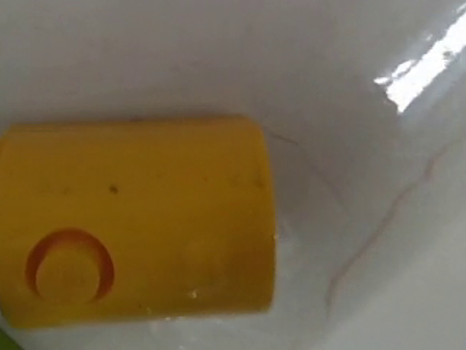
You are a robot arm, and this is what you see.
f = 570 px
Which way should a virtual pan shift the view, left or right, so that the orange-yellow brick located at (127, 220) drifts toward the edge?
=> Right.
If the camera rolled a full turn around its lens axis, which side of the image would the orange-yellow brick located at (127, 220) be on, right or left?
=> Left.
